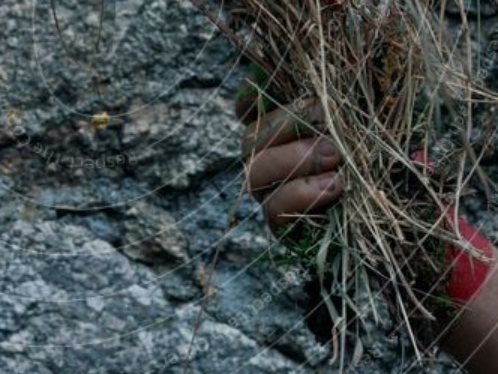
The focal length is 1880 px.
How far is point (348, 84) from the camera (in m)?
1.20
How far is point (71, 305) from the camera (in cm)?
139.3
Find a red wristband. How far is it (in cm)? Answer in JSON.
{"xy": [467, 265], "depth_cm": 120.7}
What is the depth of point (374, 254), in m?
1.19
